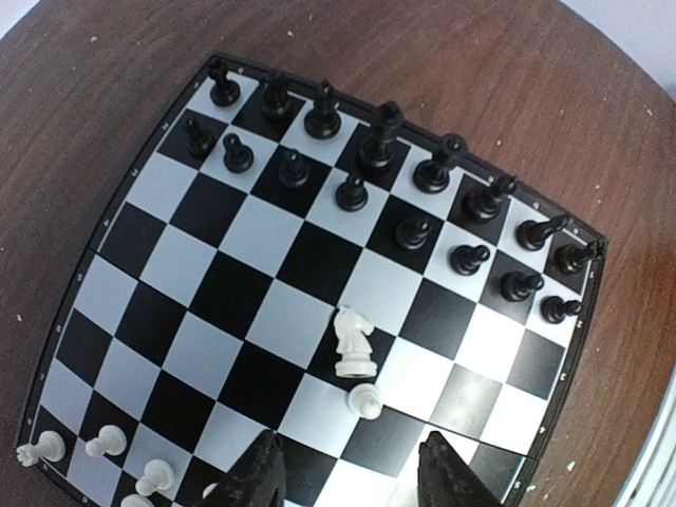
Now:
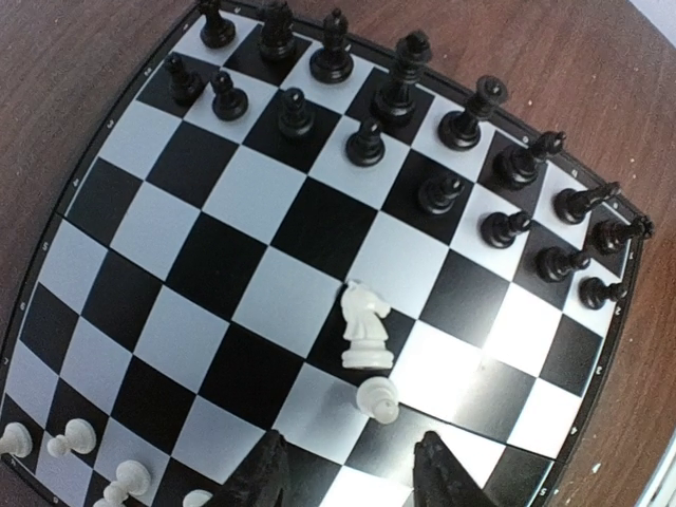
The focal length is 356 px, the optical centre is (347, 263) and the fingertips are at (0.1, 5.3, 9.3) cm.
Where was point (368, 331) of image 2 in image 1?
[355, 345]
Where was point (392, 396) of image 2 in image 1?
[377, 398]
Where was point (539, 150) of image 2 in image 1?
[497, 191]
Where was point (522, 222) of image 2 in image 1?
[481, 254]
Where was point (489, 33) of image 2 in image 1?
[463, 79]
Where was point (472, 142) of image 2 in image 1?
[442, 186]
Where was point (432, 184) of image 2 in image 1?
[407, 224]
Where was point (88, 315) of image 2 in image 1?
[120, 336]
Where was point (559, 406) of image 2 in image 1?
[526, 408]
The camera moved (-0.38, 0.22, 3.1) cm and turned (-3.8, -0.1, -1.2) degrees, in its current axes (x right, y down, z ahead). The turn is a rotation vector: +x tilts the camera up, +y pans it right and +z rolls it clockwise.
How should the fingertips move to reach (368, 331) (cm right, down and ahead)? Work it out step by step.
In image 1: (355, 345)
Lens distortion: small
Without the rotation = (355, 345) rotated by (3.8, 0.1, 1.2) degrees = (354, 321)
Shift in x = 354 − 368 = -14 px
Pixels from centre = 354 − 347 = 7 px
Depth = (focal length × move right − pixels from centre × move ahead) / shift = (356 × (-0.38) − 7 × 3.1) / (-14) = (-135.28 − 21.7) / (-14) = -156.98 / (-14) = 11.2 cm
Right of the camera = (x − centre x) × depth / focal length = (368 − 347) × 11.2 / 356 = 0.7 cm
Down from the camera = (y − centre y) × depth / focal length = (331 − 263) × 11.2 / 356 = 2.1 cm
Offset = (right, down, depth) − fingertips = (0.7, 2.1, 11.2) − (0.1, 5.3, 9.3) = (0.6, -3.2, 1.9) cm
Between the fingers? no
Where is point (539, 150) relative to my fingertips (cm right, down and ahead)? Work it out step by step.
In image 1: (497, 191)
Lens distortion: too large to triangulate
Depth ≈ 12.2 cm
Right of the camera ≈ 7.6 cm
Down from the camera ≈ -4.5 cm
Offset = (right, down, depth) − fingertips = (7.6, -4.5, 12.2) − (0.1, 5.3, 9.3) = (7.5, -9.8, 2.9) cm
Between the fingers? no
